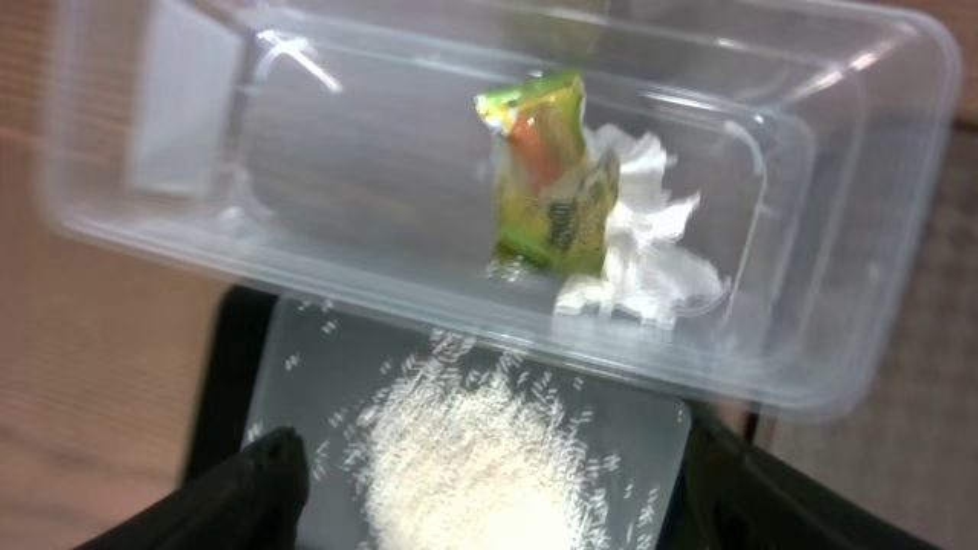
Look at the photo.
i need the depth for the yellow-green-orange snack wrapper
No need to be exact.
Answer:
Approximately 24 cm
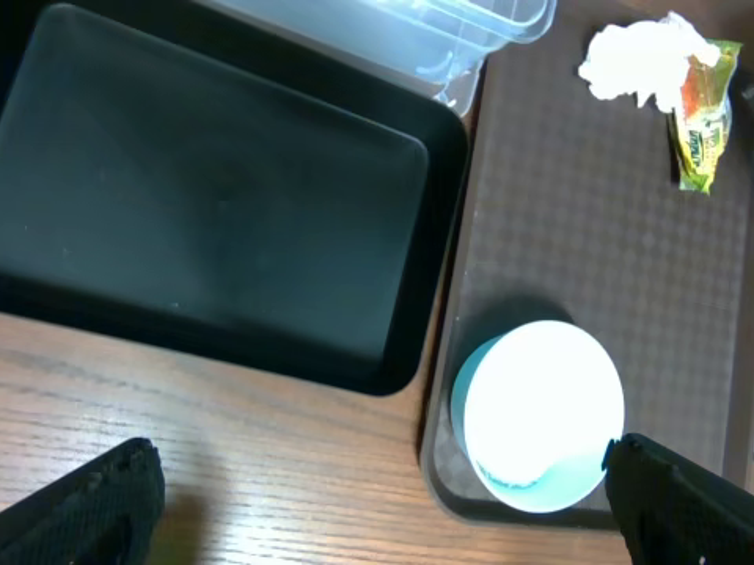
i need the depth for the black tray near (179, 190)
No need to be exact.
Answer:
Approximately 30 cm
